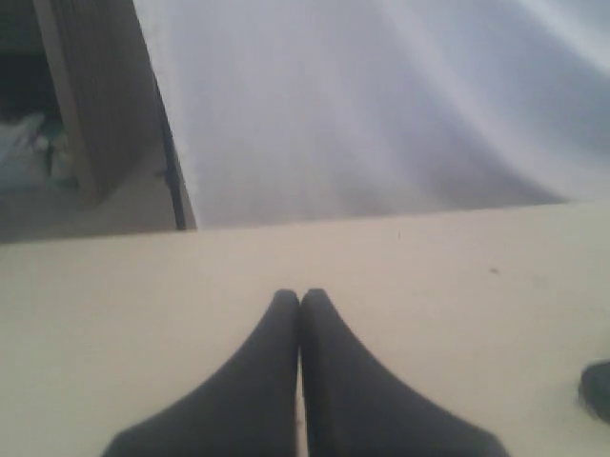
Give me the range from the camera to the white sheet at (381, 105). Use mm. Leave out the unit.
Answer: 1042
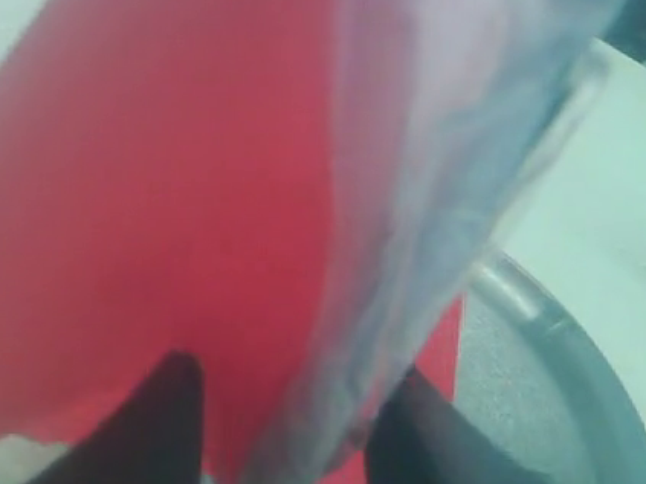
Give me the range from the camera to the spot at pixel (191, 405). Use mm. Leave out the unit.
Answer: 99
